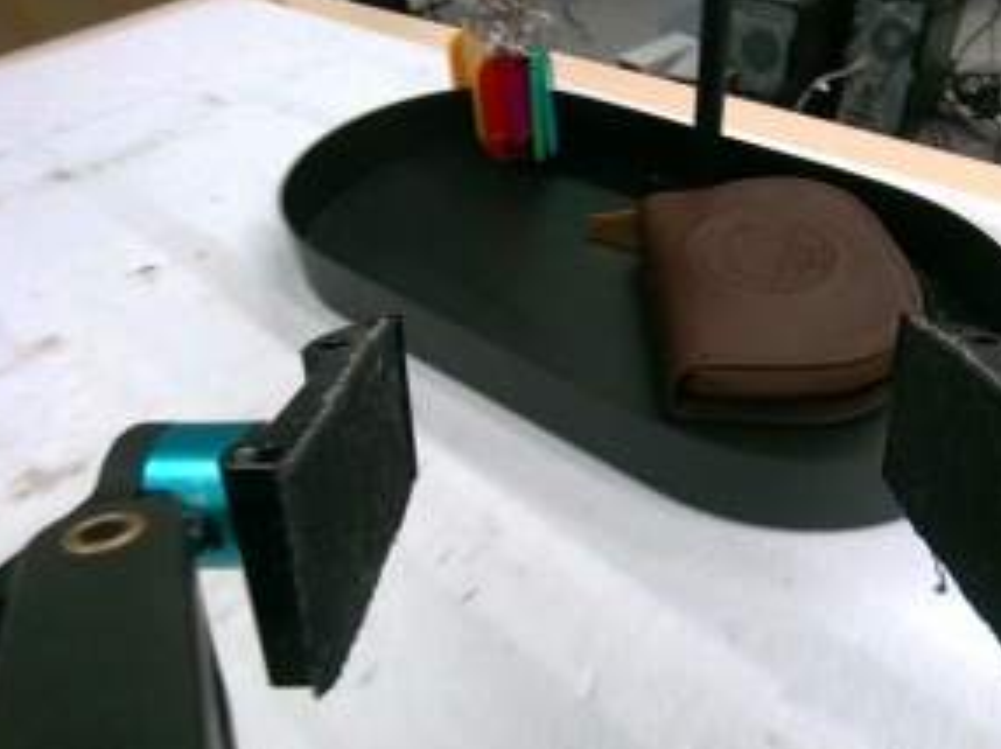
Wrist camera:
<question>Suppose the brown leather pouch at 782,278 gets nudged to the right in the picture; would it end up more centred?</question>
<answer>no</answer>
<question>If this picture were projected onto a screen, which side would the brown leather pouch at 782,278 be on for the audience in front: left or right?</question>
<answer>right</answer>
